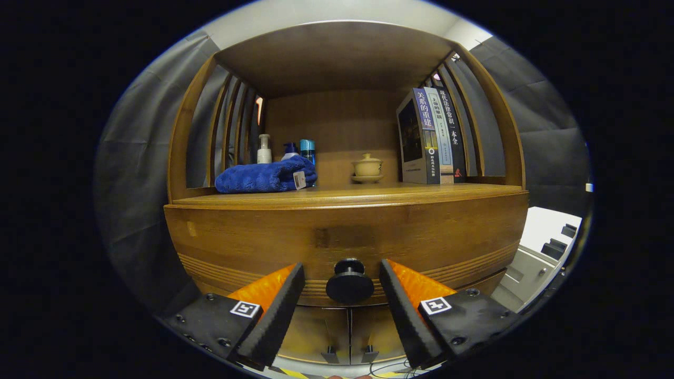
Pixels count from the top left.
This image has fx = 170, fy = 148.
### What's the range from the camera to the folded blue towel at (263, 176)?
0.272 m

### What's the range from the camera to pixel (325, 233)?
0.169 m

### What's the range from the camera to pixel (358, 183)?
0.490 m

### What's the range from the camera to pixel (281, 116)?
0.517 m

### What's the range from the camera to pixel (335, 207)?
0.166 m

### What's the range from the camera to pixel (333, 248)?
0.171 m

